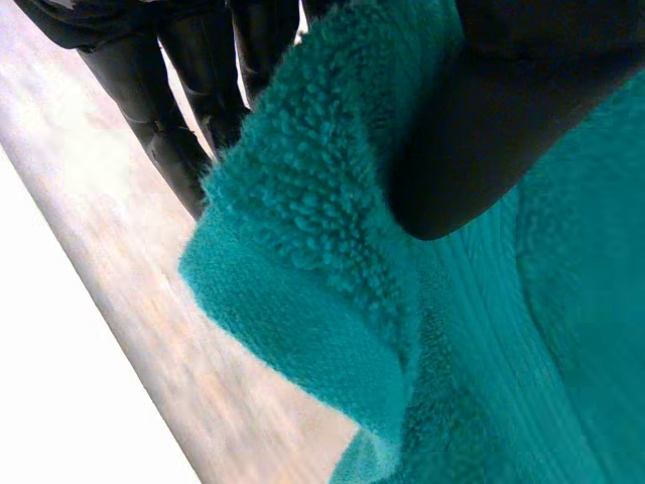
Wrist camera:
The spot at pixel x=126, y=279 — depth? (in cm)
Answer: I'd say 58.9 centimeters.
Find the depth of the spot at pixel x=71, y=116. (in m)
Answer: Roughly 0.629 meters.
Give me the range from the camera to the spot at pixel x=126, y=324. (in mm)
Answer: Roughly 580 millimeters.
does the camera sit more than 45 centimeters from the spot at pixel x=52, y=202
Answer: Yes.
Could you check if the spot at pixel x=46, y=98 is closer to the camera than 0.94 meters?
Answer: Yes.
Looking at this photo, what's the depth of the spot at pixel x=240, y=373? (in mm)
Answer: Somewhere near 553 millimeters.
